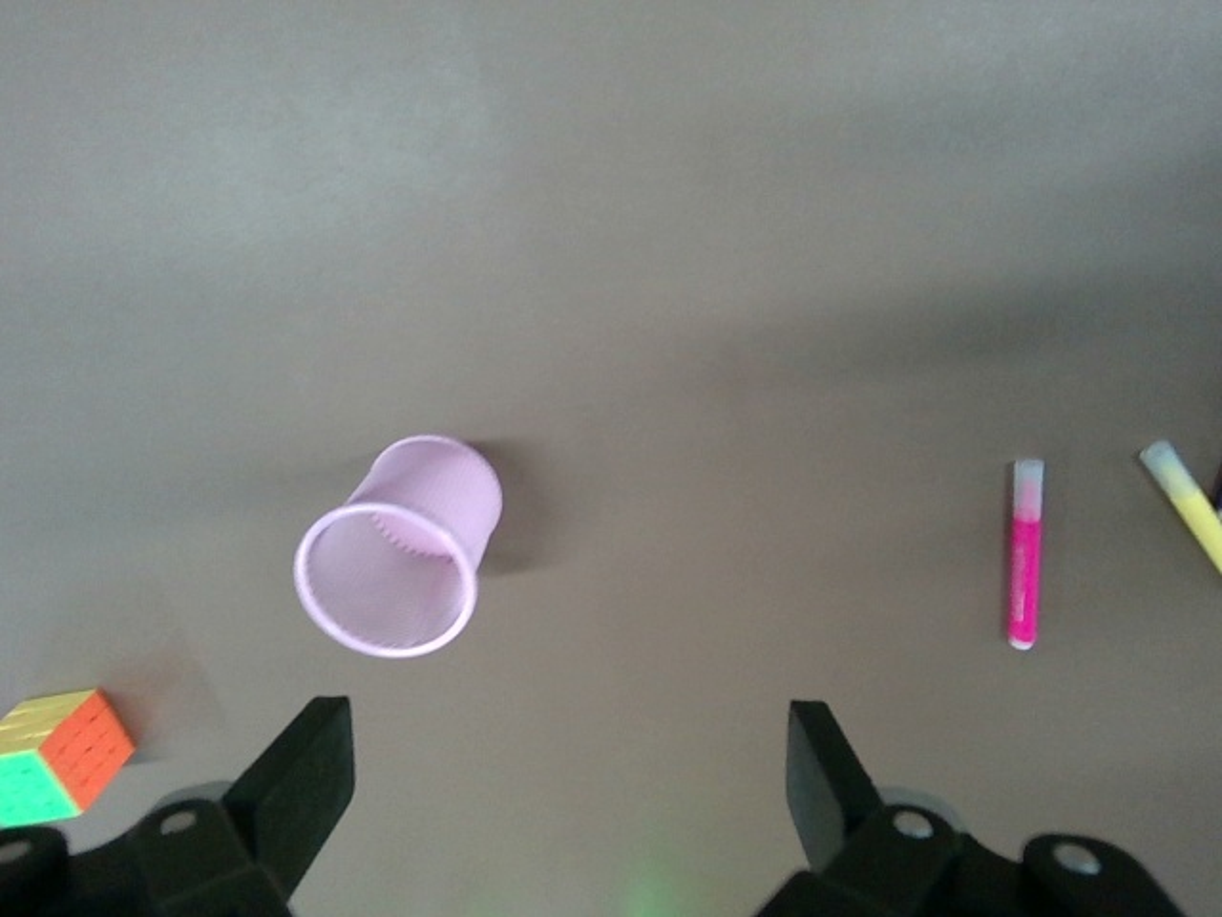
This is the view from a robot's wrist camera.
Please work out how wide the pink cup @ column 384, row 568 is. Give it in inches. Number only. 3.3
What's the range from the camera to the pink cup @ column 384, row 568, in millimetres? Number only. 441
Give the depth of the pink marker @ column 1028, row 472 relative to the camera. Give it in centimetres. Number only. 43.6
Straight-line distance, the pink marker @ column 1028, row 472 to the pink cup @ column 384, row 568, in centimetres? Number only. 38.7
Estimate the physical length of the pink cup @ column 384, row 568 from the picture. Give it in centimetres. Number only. 12.5
